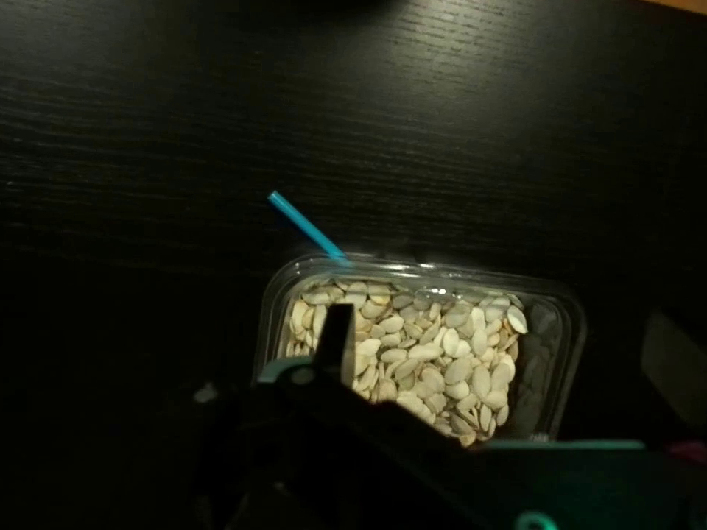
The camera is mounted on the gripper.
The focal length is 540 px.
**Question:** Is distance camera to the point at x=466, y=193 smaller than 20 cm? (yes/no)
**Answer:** No.

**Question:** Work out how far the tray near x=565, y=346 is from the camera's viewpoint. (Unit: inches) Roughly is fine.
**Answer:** Approx. 13 in.

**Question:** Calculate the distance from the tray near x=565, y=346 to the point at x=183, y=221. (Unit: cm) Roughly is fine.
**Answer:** Approx. 24 cm.

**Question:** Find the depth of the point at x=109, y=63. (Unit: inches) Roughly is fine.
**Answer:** Approx. 12 in.

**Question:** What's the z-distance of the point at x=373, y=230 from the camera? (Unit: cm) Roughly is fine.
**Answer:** Approx. 35 cm.

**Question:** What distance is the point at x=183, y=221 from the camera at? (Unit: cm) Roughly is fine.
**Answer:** Approx. 33 cm.

